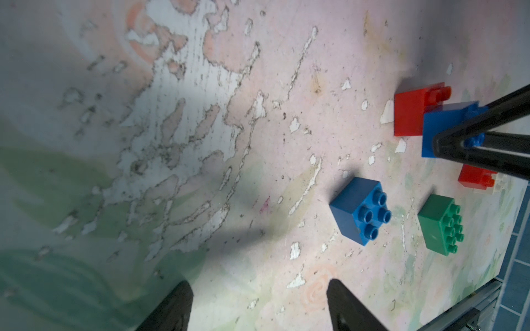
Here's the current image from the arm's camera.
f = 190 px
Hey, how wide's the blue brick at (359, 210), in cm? 4.1 centimetres
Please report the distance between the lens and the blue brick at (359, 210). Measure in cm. 12.0 centimetres
